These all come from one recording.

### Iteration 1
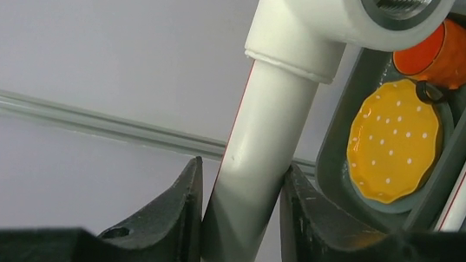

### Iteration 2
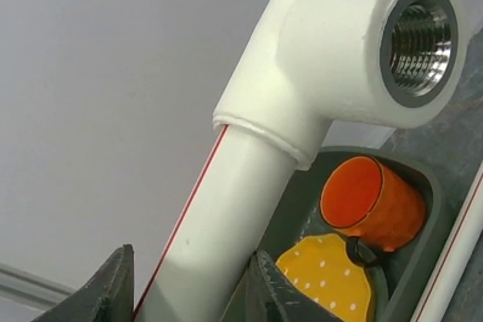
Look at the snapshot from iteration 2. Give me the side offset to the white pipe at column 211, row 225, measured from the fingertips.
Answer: 0.005 meters to the right
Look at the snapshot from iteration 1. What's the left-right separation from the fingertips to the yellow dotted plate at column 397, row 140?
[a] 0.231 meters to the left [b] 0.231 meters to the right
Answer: [b] 0.231 meters to the right
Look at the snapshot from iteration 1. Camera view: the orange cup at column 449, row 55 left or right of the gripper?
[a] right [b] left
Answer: [a] right
